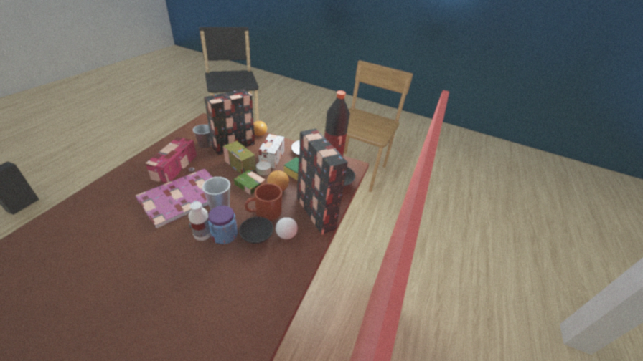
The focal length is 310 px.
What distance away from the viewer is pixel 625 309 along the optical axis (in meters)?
1.41

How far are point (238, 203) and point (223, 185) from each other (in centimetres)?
9.0

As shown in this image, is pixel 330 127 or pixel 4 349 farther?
pixel 330 127

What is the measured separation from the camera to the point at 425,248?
2.11m

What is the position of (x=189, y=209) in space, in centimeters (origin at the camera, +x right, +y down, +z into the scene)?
(-43.2, 9.5, 101.9)

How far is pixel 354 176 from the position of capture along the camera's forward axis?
3.892ft

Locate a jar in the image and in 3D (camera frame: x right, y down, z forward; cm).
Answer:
[222, 224], at (-28.2, 12.6, 88.8)

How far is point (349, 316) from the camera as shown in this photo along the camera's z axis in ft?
5.57

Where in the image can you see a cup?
[217, 188]

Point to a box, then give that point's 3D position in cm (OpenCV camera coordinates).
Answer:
[248,182], at (-26.5, 0.7, 112.9)

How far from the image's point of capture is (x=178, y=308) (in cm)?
78.3

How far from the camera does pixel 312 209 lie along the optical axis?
102.0 cm

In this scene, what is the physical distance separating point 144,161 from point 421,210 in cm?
108.3

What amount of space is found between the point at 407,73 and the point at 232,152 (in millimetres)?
1589

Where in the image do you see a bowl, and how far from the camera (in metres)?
(256, 230), 0.992 metres

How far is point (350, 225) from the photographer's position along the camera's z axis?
2210 mm

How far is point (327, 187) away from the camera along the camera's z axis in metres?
0.88

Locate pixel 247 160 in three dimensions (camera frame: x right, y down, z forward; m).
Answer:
(-0.276, -0.077, 1.167)

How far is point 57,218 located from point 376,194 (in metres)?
1.98

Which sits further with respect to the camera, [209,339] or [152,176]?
[152,176]

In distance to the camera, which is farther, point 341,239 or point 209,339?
point 341,239
